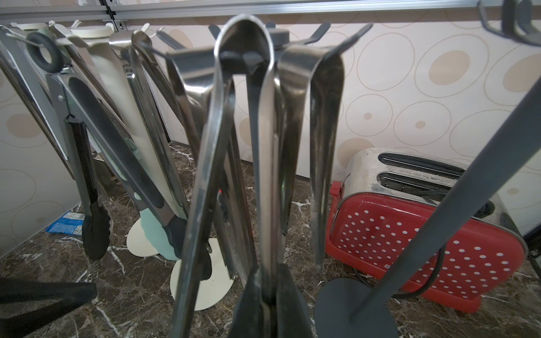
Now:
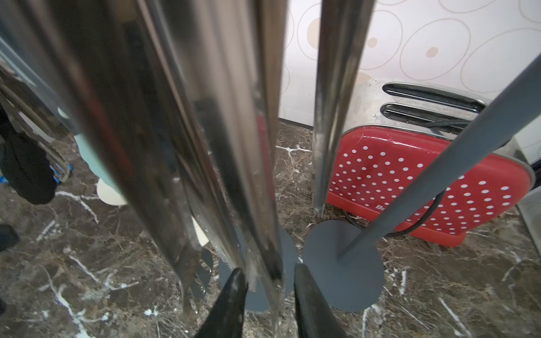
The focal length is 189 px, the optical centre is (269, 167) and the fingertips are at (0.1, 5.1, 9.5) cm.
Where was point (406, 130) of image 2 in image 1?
[400, 198]
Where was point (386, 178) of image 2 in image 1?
[389, 239]
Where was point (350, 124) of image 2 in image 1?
[351, 190]
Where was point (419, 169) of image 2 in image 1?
[416, 233]
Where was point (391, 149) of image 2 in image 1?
[389, 214]
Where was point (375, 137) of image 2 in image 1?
[373, 203]
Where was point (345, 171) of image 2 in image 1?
[351, 230]
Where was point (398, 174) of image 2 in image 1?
[399, 236]
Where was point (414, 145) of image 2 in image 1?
[409, 211]
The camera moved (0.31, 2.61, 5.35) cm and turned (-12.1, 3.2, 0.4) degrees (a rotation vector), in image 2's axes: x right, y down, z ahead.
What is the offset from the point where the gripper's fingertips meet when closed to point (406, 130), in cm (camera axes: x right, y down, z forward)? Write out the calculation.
Same point in image 1: (400, 198)
Lens distortion: small, but non-square pixels can throw off triangulation
Estimated depth ≈ 25.2 cm
Right of the camera ≈ 18.2 cm
Down from the camera ≈ -4.6 cm
Offset = (right, down, depth) - fingertips = (18.2, -4.6, 25.2) - (0.1, 5.1, 9.5) = (18.1, -9.7, 15.7) cm
Between the fingers? no
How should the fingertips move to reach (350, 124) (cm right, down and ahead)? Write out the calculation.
Same point in image 1: (351, 190)
Lens distortion: small, but non-square pixels can throw off triangulation
Estimated depth ≈ 29.4 cm
Right of the camera ≈ 12.6 cm
Down from the camera ≈ -6.2 cm
Offset = (right, down, depth) - fingertips = (12.6, -6.2, 29.4) - (0.1, 5.1, 9.5) = (12.5, -11.3, 19.9) cm
Between the fingers? no
